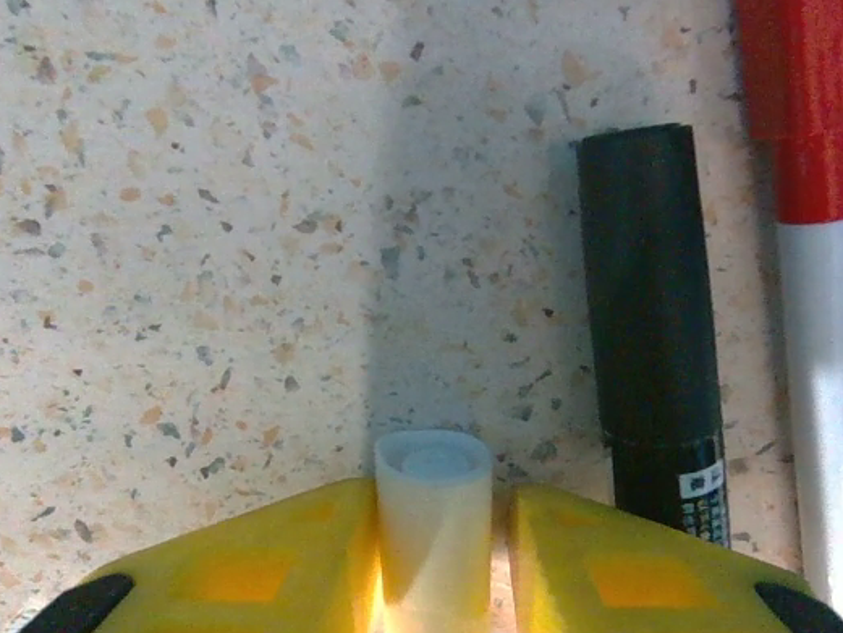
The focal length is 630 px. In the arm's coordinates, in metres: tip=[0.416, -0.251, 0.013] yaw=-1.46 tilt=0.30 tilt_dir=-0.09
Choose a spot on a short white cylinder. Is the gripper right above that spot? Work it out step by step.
Short white cylinder: at (432, 544)
Spot straight below the gripper: (440, 515)
Error right in the picture ≈ -0.002 m
Error up in the picture ≈ 0.002 m
Picture right, in the arm's axes = (cos(yaw), sin(yaw)) = (cos(-1.46), sin(-1.46)) = (0.111, -0.994)
Picture up, in the arm's axes = (-sin(yaw), cos(yaw)) = (0.994, 0.111)
Move = error right × picture right + error up × picture up = -0.002 × (0.111, -0.994) + 0.002 × (0.994, 0.111) = (0.002, 0.002) m
New position = tip + move = (0.416, -0.251) + (0.002, 0.002) = (0.418, -0.249) m
Distance to move = √(0.002² + 0.002²) = 0.003 m
Lined up (within 0.02 m)? 0.003 < 0.02, so yes
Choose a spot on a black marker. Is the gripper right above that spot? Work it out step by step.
Black marker: at (651, 334)
Spot straight below the gripper: (440, 515)
Error right in the picture ≈ 0.025 m
Error up in the picture ≈ 0.030 m
Picture right, in the arm's axes = (cos(yaw), sin(yaw)) = (cos(-1.46), sin(-1.46)) = (0.111, -0.994)
Picture up, in the arm's axes = (-sin(yaw), cos(yaw)) = (0.994, 0.111)
Move = error right × picture right + error up × picture up = 0.025 × (0.111, -0.994) + 0.030 × (0.994, 0.111) = (0.033, -0.022) m
New position = tip + move = (0.416, -0.251) + (0.033, -0.022) = (0.449, -0.273) m
Distance to move = √(0.033² + (-0.022)²) = 0.040 m
Lined up (within 0.02 m)? 0.040 ≥ 0.02, so no
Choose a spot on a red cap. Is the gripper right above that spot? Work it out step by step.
Red cap: at (800, 34)
Spot straight below the gripper: (440, 515)
Error right in the picture ≈ 0.040 m
Error up in the picture ≈ 0.065 m
Picture right, in the arm's axes = (cos(yaw), sin(yaw)) = (cos(-1.46), sin(-1.46)) = (0.111, -0.994)
Picture up, in the arm's axes = (-sin(yaw), cos(yaw)) = (0.994, 0.111)
Move = error right × picture right + error up × picture up = 0.040 × (0.111, -0.994) + 0.065 × (0.994, 0.111) = (0.069, -0.033) m
New position = tip + move = (0.416, -0.251) + (0.069, -0.033) = (0.485, -0.284) m
Distance to move = √(0.069² + (-0.033)²) = 0.076 m
Lined up (within 0.02 m)? 0.076 ≥ 0.02, so no
